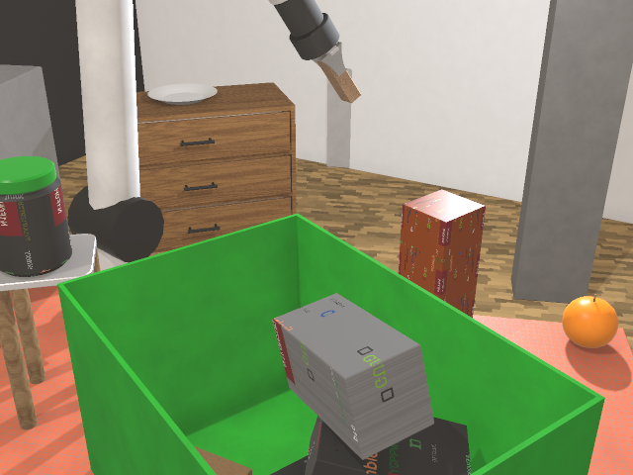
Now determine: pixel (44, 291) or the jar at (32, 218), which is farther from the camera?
Pixel (44, 291).
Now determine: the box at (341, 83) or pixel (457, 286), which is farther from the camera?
The box at (341, 83).
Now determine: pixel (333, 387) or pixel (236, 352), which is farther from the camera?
Pixel (236, 352).
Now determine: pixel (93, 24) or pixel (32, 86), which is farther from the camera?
Pixel (32, 86).
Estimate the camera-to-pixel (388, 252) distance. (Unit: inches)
121.8 inches.
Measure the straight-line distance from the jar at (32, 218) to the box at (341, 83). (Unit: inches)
26.8 inches.
